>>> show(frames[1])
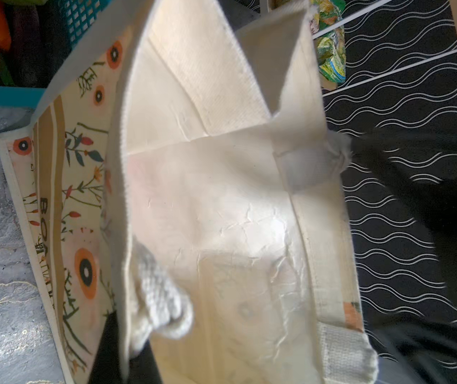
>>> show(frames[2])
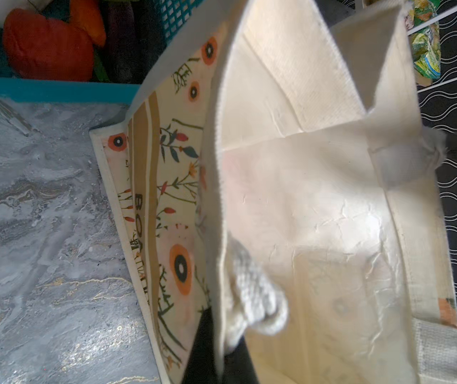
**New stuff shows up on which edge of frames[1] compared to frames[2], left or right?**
Right

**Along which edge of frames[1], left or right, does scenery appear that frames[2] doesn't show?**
Right

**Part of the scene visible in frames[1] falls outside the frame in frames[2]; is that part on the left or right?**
Right

